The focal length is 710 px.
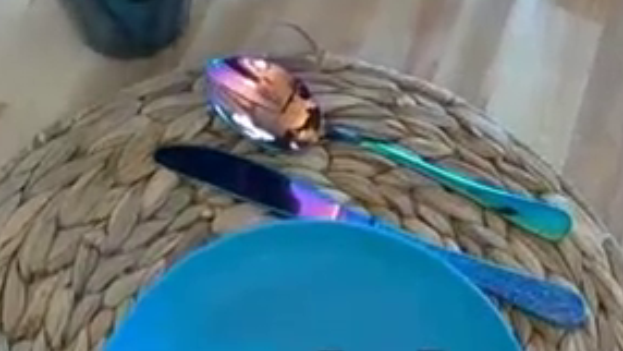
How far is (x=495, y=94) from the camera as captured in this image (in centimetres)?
41.2

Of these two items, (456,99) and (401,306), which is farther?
(456,99)

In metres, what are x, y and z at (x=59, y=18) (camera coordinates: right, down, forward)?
(-0.136, -0.083, 0.395)

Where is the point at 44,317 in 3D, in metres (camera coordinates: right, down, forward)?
(-0.123, 0.065, 0.320)

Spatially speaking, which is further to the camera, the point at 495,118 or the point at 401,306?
the point at 495,118

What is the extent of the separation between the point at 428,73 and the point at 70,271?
0.223 meters

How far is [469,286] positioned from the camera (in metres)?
0.325

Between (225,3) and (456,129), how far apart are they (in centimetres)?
14.8

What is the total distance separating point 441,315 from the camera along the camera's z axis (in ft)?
1.072

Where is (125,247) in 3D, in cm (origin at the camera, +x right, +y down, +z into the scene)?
(-8.9, 3.5, 33.7)

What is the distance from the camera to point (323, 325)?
0.328 meters

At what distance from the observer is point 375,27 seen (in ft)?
1.375

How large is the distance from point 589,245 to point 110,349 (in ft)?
0.806

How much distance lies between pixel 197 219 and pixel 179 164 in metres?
0.029

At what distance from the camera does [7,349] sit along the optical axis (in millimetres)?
312

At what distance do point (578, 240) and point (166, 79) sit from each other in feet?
0.761

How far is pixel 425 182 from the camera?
0.372m

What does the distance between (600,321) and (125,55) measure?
0.283 m

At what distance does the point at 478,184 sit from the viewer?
37.1 centimetres

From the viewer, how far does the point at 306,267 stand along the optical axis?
0.324 metres
